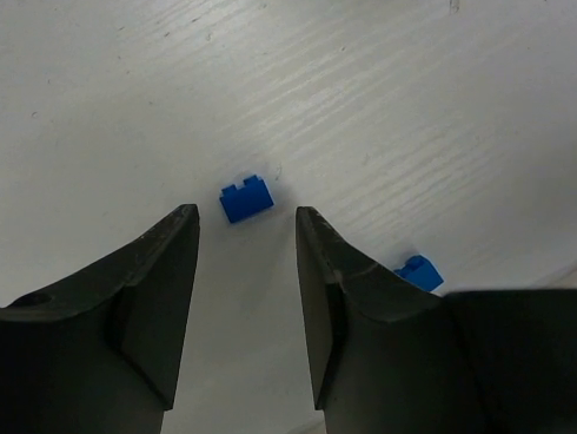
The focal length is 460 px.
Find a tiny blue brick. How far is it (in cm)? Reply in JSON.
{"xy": [251, 199], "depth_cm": 15.4}
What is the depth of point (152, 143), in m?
0.15
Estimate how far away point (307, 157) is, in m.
0.16
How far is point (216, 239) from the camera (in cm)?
15.9
